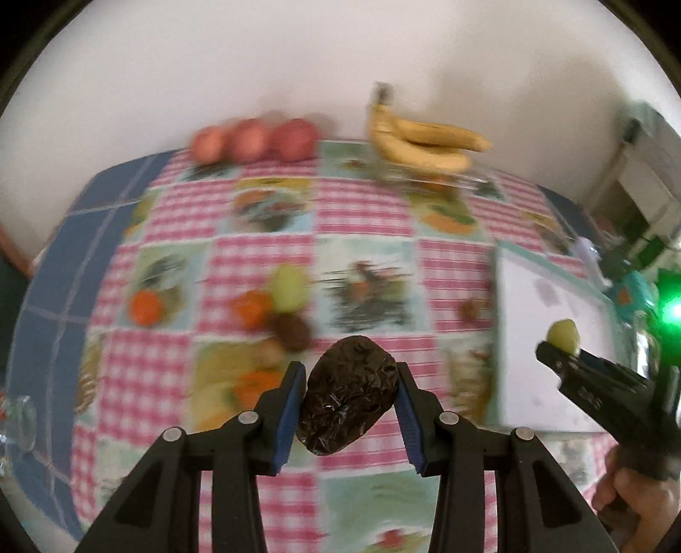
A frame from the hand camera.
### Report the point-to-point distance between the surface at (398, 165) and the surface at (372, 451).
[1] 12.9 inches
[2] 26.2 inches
1

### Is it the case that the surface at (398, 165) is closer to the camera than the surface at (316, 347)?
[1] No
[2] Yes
1

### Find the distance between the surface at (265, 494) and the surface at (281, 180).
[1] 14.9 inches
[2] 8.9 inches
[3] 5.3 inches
1

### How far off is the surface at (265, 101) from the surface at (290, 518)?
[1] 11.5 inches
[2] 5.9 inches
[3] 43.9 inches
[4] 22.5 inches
4

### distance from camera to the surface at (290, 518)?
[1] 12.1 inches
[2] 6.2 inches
2

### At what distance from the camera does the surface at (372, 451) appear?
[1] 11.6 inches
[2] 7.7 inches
2

